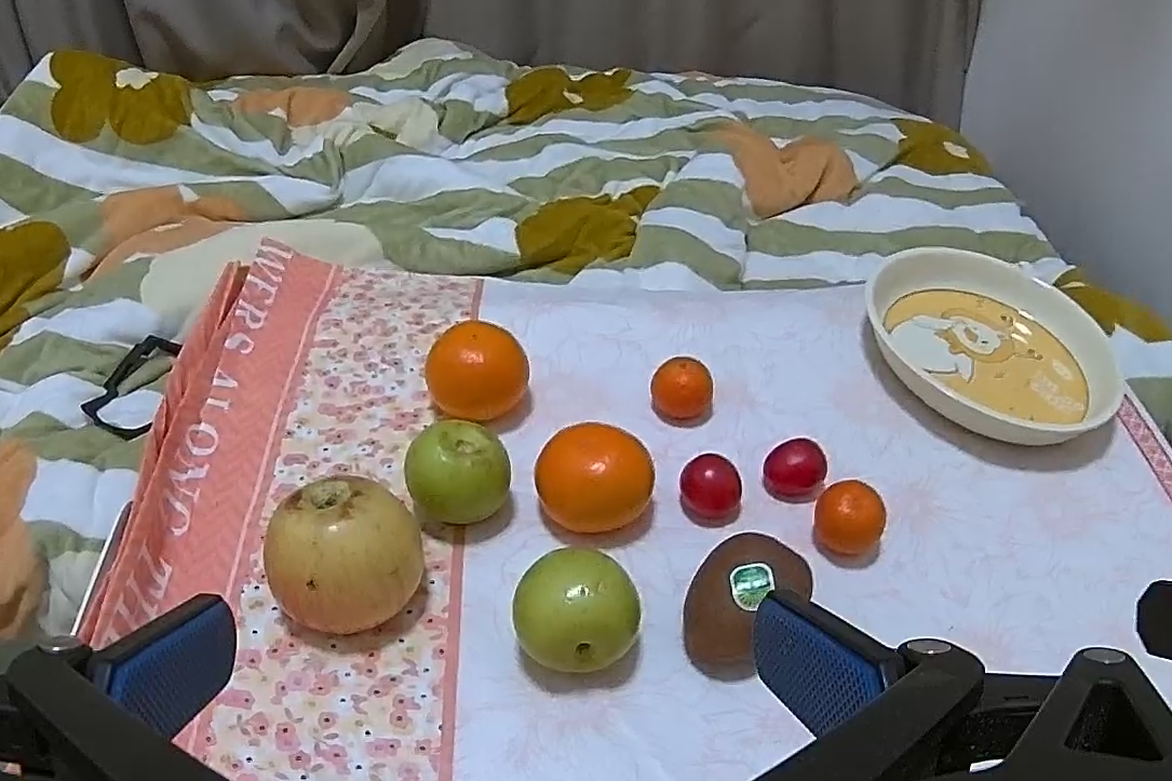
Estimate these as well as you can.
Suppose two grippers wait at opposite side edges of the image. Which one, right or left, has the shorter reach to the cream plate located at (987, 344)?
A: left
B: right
B: right
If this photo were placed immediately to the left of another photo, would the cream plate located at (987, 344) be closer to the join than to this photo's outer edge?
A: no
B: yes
B: yes
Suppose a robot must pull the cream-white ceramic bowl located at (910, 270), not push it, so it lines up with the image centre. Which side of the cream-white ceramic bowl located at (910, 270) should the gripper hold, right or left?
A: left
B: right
A: left
